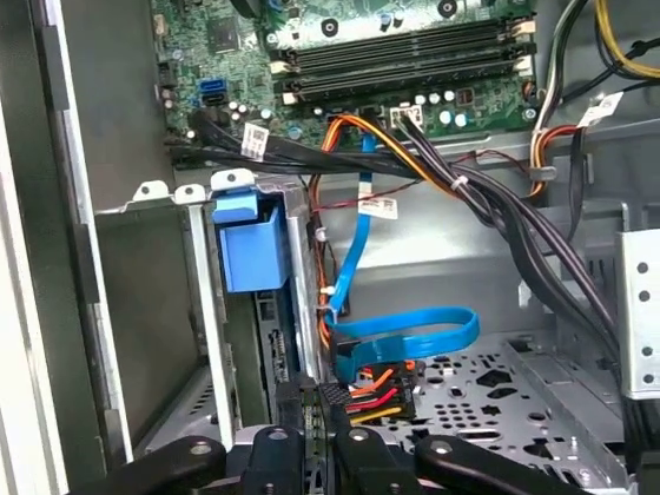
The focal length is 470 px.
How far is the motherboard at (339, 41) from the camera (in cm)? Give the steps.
Actual size: about 24.8 cm
Edge pixels: (154, 41), (533, 41)
Apparent size = 533 - 154 = 379 px
Depth = focal length * actual size / apparent size = 470 * 24.8 / 379 = 30.8 cm
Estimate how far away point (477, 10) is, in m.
0.29
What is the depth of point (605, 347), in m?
0.20
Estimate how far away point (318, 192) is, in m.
0.28
